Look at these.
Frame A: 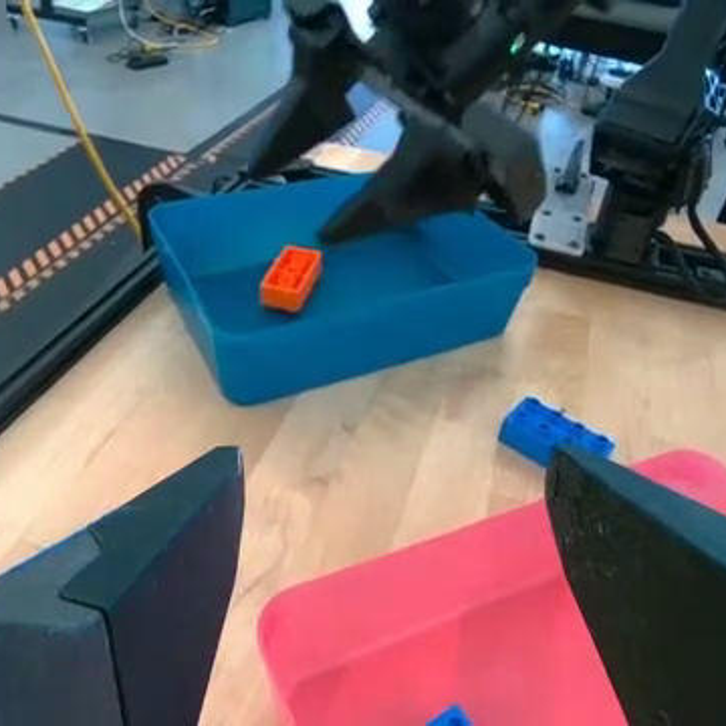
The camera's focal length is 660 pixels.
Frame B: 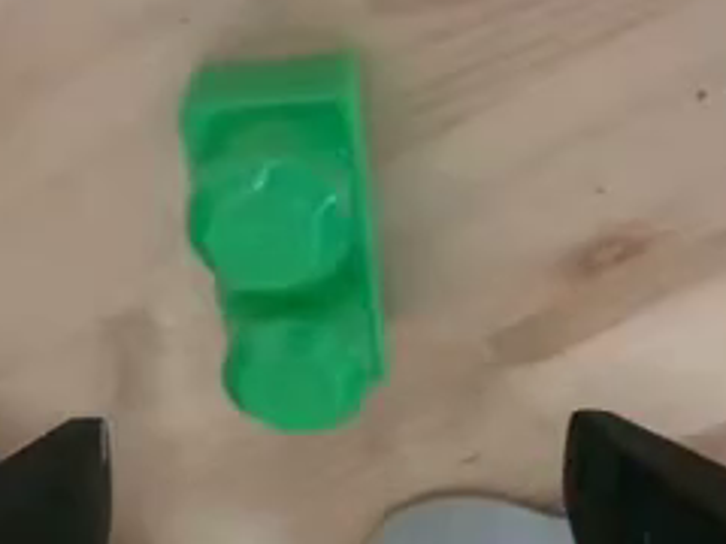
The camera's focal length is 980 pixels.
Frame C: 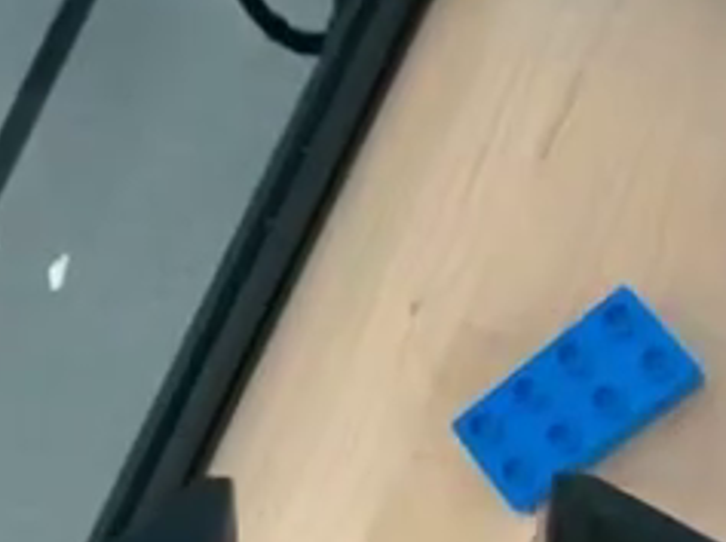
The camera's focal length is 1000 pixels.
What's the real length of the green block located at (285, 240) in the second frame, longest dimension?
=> 6.8 centimetres.
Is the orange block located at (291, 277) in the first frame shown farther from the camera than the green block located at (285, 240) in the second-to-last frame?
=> Yes.
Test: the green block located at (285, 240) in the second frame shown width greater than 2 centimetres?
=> Yes.
